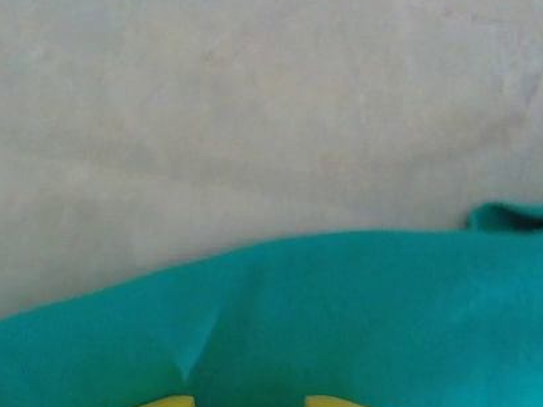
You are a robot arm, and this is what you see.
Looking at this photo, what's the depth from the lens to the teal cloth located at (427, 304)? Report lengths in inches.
4.4 in
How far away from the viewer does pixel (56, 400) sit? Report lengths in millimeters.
85 mm
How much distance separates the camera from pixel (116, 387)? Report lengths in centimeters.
8.9 cm
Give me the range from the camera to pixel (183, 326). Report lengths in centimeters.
9.7 cm
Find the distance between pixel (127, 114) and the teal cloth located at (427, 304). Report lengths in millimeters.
75 mm
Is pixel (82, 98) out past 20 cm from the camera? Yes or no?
no
